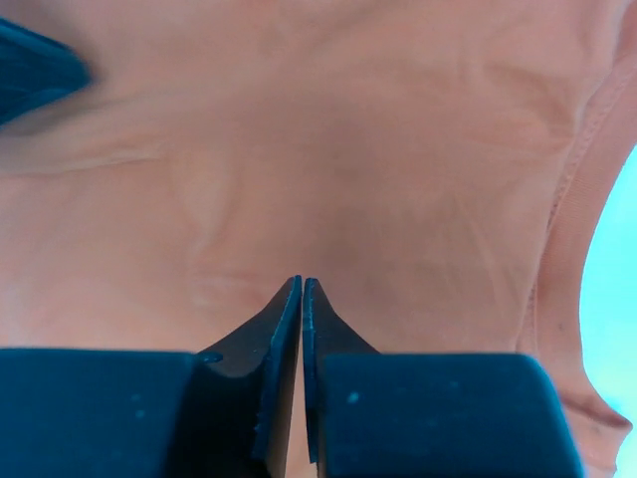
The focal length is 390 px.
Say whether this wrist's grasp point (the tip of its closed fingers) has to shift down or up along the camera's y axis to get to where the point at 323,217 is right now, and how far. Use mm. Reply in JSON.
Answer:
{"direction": "up", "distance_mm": 30}

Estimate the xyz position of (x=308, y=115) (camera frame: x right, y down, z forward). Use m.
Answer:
(-0.005, -0.058, 0.175)

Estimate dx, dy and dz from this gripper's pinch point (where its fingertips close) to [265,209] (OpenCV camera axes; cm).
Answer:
(-2.0, -3.4, 4.1)

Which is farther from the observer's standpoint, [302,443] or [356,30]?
[302,443]

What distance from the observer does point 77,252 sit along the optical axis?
8.73 inches

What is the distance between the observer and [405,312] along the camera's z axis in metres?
0.189

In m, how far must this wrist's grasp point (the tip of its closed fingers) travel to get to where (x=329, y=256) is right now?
0.044

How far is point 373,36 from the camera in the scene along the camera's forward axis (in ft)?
0.528

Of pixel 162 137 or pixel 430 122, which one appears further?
pixel 162 137

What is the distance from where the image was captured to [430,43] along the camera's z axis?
0.157m

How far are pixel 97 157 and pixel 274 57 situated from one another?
108mm

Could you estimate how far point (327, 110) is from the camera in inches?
6.80

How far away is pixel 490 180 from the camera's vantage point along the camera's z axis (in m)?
0.166

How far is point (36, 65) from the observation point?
16.1 centimetres

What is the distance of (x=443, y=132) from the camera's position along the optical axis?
0.541ft

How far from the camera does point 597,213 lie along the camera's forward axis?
16.0 centimetres

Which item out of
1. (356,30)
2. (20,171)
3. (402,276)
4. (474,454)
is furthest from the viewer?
(20,171)

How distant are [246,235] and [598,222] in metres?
0.157

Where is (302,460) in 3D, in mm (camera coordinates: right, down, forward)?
(-10, 124, 223)

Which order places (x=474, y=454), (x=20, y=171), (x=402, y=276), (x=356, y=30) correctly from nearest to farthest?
(x=474, y=454) < (x=356, y=30) < (x=402, y=276) < (x=20, y=171)

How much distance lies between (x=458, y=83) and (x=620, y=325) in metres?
0.127

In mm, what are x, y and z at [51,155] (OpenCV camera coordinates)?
(-145, -48, 209)

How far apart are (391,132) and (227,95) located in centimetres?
7.8

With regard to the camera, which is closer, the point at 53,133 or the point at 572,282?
the point at 572,282

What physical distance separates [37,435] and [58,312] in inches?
9.88

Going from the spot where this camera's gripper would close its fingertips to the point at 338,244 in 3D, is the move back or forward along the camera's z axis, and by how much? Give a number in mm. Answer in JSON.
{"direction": "forward", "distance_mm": 38}

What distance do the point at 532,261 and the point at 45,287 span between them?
26.8cm
